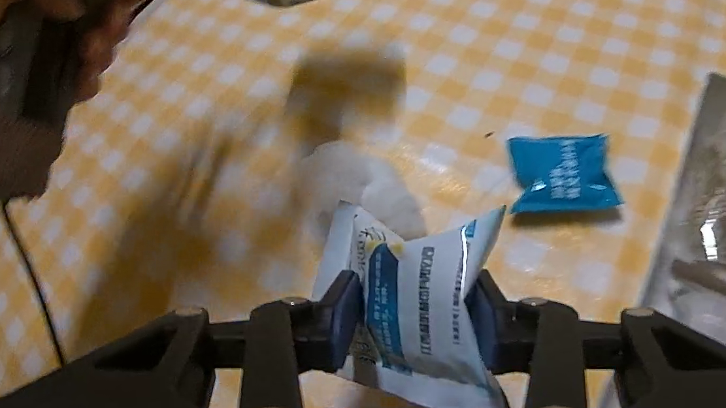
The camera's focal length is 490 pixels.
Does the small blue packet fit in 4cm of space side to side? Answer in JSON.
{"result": false}
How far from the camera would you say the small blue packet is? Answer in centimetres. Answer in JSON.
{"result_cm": 27.4}
